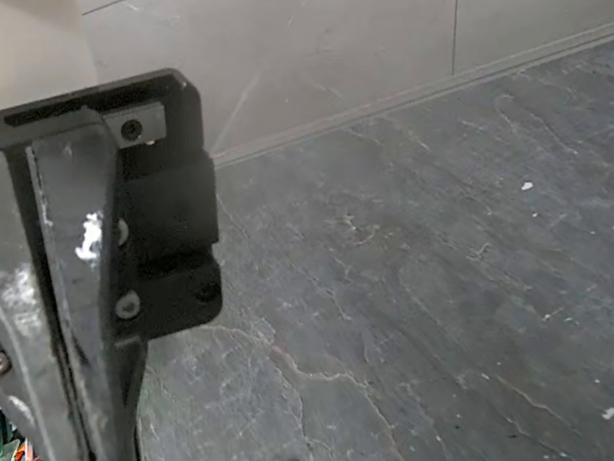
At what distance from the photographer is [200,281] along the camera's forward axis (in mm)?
182

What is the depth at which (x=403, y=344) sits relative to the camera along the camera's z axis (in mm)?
539

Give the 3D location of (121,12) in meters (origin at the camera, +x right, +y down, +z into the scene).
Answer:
(-0.200, -0.223, 0.640)

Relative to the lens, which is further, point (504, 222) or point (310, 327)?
point (504, 222)

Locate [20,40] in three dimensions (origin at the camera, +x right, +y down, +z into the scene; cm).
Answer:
(-6.7, -4.3, 13.4)

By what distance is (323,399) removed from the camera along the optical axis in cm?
50.8

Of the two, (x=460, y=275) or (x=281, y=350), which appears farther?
(x=460, y=275)

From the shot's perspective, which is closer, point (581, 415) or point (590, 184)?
point (581, 415)

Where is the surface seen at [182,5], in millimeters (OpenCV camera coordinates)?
(-136, -231, 660)

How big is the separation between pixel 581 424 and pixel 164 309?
1.273 ft

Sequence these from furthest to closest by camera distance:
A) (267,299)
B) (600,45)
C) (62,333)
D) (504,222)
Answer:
(600,45) → (504,222) → (267,299) → (62,333)

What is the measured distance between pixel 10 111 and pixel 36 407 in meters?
0.076

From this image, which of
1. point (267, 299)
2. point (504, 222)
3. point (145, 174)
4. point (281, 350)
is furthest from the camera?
point (504, 222)

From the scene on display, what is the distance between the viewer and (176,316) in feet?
0.589

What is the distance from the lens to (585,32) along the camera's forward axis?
2.849ft

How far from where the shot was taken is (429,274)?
583 millimetres

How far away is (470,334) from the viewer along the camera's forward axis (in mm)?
541

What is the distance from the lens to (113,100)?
0.528 ft

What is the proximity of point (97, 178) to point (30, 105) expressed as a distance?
0.032 metres

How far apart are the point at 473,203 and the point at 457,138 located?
0.088 m

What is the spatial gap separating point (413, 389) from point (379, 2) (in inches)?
16.48

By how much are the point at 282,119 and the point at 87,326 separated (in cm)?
69.8

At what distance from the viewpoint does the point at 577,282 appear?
1.865 feet
